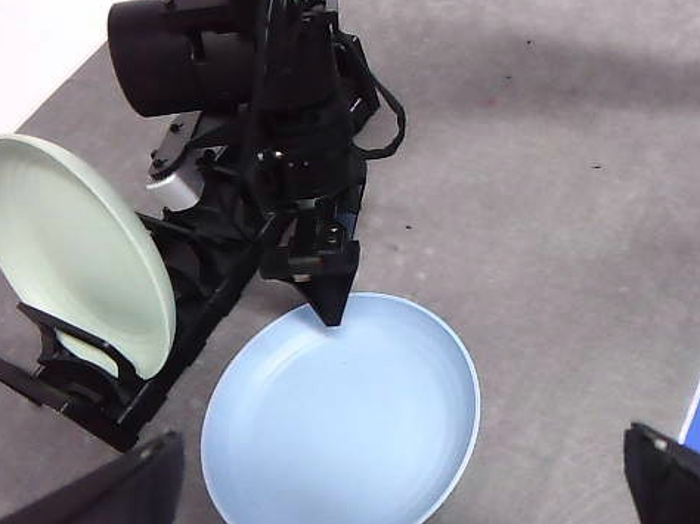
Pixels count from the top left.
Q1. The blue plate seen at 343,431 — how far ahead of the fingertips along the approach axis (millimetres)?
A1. 306 millimetres more.

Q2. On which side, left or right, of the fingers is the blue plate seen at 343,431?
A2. Going by the photo, left.

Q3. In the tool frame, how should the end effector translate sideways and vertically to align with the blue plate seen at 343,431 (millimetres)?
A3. Move the gripper 45 millimetres left and 176 millimetres down.

